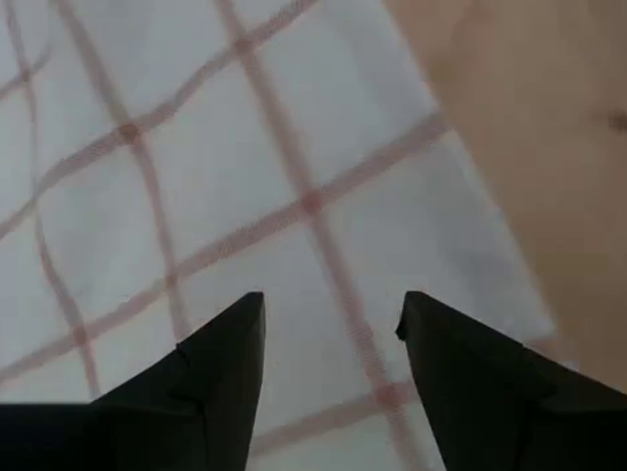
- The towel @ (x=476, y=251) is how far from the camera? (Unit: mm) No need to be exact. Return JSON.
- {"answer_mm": 131}
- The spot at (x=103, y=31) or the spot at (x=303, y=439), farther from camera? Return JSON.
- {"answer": "spot at (x=103, y=31)"}
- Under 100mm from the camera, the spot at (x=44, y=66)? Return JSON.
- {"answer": false}
